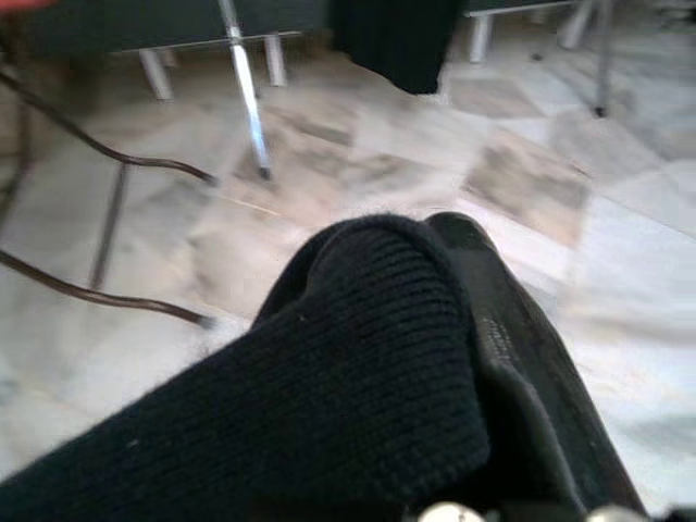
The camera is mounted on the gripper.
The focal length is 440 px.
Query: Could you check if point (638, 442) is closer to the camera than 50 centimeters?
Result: no
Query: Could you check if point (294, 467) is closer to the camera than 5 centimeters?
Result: no
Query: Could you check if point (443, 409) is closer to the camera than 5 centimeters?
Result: no
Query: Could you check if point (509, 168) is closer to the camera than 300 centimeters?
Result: yes
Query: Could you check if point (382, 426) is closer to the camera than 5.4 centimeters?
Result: no
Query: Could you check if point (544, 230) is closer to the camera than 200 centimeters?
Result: yes
